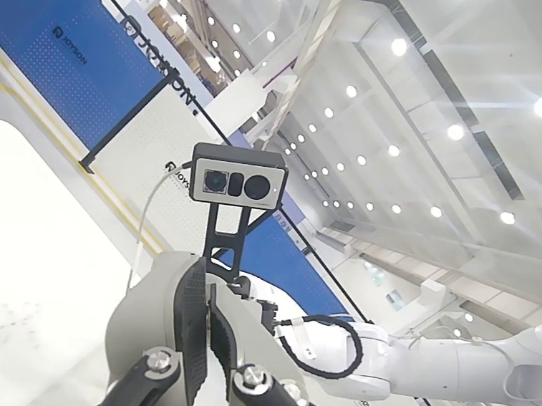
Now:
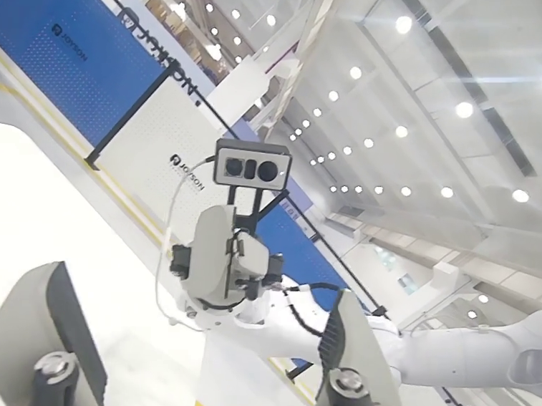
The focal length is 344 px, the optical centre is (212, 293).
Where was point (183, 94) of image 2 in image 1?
[181, 103]
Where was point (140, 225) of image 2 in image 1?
[132, 231]
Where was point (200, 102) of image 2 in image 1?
[197, 111]
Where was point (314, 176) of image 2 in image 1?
[307, 190]
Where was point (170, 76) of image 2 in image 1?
[169, 85]
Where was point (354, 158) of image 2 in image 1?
[347, 175]
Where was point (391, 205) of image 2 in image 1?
[381, 221]
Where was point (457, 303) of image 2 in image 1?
[443, 321]
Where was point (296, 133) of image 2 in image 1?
[290, 147]
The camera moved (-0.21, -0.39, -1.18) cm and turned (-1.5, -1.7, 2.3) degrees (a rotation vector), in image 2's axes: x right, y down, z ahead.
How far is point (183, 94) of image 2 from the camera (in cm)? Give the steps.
In image 1: (181, 103)
Lens distortion: small
With the camera's turn undone = (181, 103) rotated by (1.5, 1.7, -2.3) degrees = (183, 93)
Disparity in y = 93 − 94 = -1 px, too small to triangulate
Depth by eye ≈ 286.6 cm
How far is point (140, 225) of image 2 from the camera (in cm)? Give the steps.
In image 1: (132, 231)
Lens distortion: small
With the camera's turn undone = (132, 231) rotated by (1.5, 1.7, -2.3) degrees = (140, 225)
Disparity in x = 140 − 140 = 0 px, too small to triangulate
Depth by eye ≈ 318.4 cm
